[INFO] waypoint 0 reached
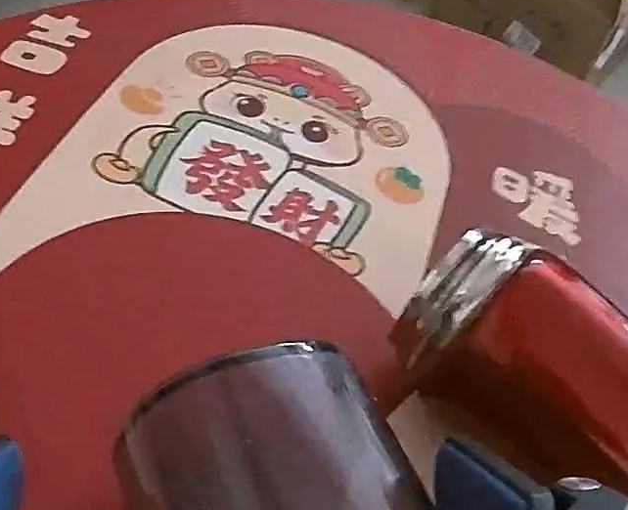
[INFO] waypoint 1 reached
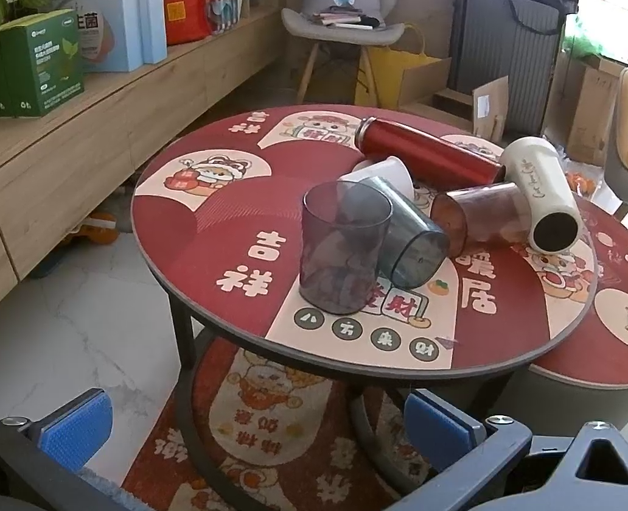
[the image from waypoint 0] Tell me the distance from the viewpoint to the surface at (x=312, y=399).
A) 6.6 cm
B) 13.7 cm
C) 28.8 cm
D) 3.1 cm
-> B)
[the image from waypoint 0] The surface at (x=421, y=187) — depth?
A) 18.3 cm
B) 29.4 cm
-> B)
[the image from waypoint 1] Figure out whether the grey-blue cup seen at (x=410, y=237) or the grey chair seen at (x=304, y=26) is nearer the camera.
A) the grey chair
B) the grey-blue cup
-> B)
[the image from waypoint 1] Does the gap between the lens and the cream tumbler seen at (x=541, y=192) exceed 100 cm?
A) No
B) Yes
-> A)
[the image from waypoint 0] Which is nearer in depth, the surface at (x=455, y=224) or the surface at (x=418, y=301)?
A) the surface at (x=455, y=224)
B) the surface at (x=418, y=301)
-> B)
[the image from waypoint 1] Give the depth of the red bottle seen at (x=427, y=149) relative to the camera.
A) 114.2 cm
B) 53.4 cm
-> B)
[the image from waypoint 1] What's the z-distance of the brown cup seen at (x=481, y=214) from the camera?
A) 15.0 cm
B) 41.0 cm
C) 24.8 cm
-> B)
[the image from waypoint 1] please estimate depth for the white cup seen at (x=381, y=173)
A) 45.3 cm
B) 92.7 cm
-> A)
